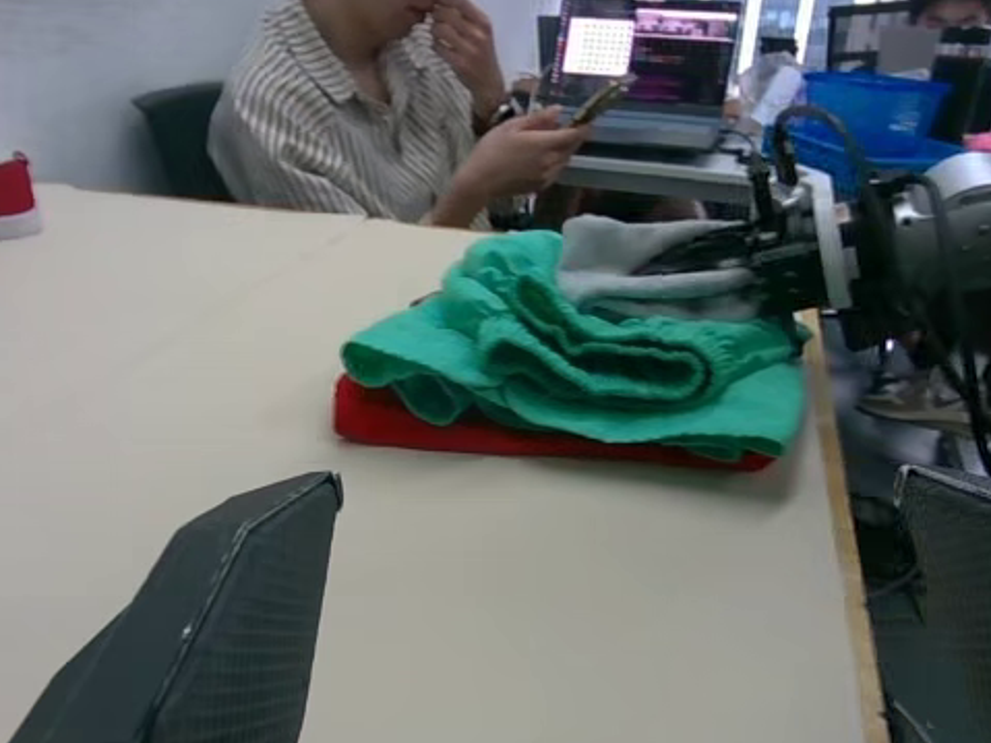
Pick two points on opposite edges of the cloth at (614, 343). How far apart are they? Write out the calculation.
True span: about 20.9 cm
Opposite edges: (392, 316), (796, 366)
Apparent span = sqrt((796 - 392)^2 + (366 - 316)^2) = 407 px
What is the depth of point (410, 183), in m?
1.006
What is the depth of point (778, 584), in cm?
31.9
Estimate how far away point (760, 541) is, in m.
0.344
